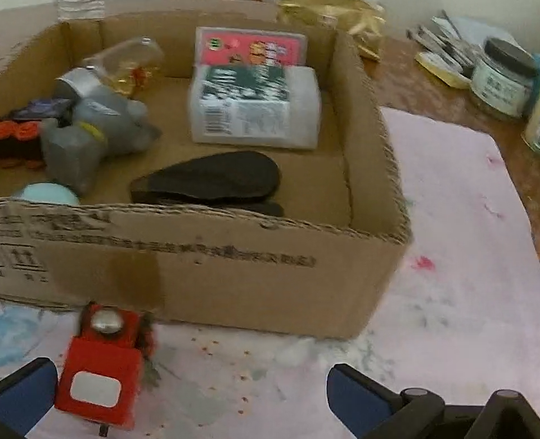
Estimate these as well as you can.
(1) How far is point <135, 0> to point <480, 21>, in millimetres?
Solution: 1120 millimeters
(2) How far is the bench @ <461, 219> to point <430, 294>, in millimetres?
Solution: 81 millimeters
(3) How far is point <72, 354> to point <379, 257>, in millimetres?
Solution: 119 millimeters
